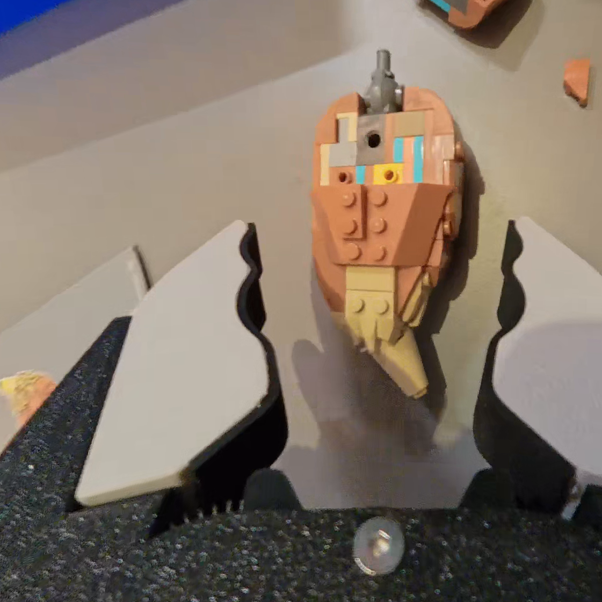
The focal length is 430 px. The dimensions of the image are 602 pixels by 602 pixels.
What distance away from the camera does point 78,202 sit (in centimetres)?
24.9

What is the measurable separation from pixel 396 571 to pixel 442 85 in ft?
0.53

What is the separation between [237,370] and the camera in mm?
82

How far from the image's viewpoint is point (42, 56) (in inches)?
10.42

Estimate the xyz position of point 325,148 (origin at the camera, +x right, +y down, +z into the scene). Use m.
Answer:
(0.009, -0.051, 0.140)

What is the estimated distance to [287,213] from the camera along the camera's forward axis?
0.19 m

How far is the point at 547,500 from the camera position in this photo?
64 millimetres

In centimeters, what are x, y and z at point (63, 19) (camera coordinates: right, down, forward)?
(-12.9, -16.0, 25.6)

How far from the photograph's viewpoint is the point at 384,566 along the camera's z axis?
55 mm

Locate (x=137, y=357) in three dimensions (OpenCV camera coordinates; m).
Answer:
(-0.028, 0.009, 0.088)

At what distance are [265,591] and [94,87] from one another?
264 mm

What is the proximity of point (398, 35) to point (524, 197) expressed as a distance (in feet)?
0.28

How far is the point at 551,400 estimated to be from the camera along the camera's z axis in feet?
0.22

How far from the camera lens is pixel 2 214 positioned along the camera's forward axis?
0.28 meters

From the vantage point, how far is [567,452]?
0.196 feet

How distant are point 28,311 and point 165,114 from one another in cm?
13.0
